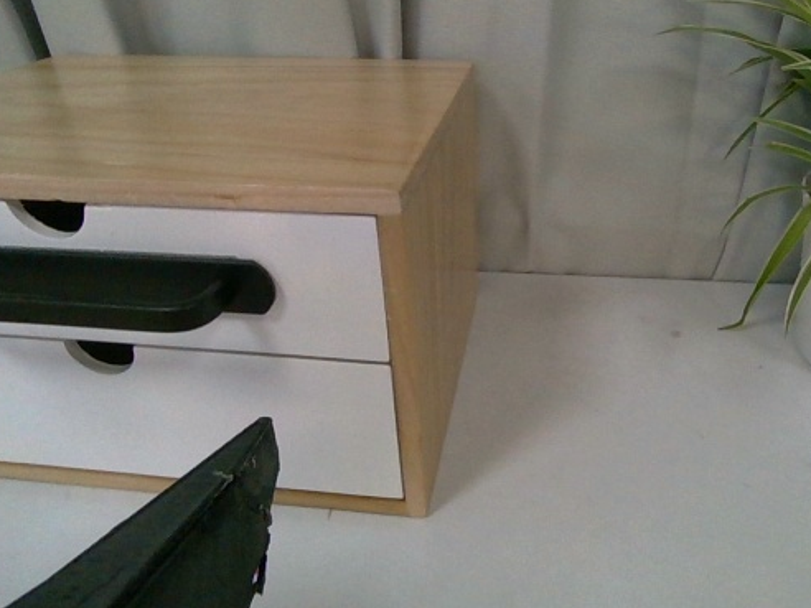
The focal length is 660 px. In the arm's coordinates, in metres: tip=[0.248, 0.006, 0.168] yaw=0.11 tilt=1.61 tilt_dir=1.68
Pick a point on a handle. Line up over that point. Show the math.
Handle: at (101, 290)
Spot straight below the gripper: below the image
Gap right in the image: about -0.180 m
Gap up in the image: about 0.181 m
Image right, in the arm's axes = (cos(yaw), sin(yaw)) = (cos(0.11), sin(0.11)) = (0.994, 0.110)
Image up, in the arm's axes = (-sin(yaw), cos(yaw)) = (-0.110, 0.994)
Move = gap right * image right + gap up * image up = -0.180 * (0.994, 0.110) + 0.181 * (-0.110, 0.994) = (-0.199, 0.160) m
Goal = tip + move = (0.248, 0.006) + (-0.199, 0.160) = (0.049, 0.166) m
Distance to move = sqrt((-0.199)^2 + 0.160^2) = 0.255 m
Lined up already (within 0.02 m)? 0.255 >= 0.02, so no
